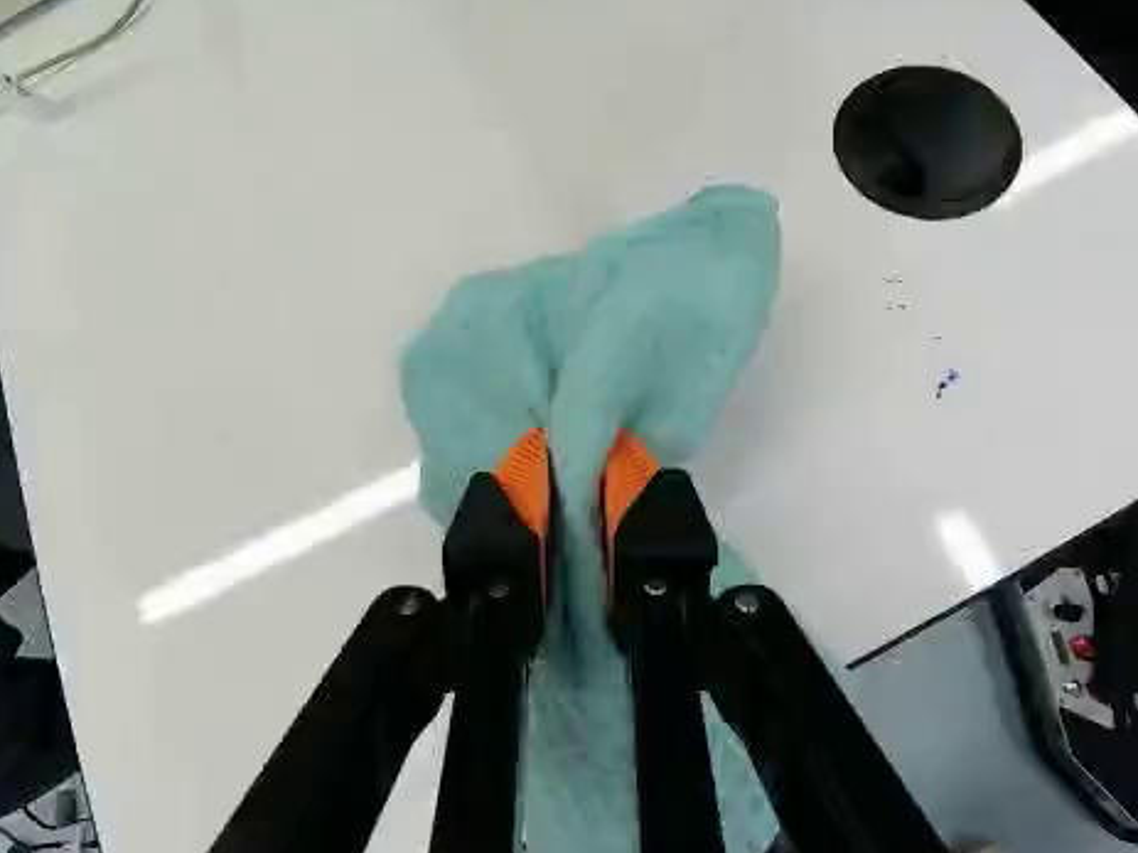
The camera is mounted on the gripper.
(1) Please work out how wide the round black disc at (932, 141) is. (in cm) Digits only.
Solution: 9.0
(2) Determine the distance from the towel at (613, 342) to the round black disc at (932, 141). (in cm) Digits only.
Solution: 22.7
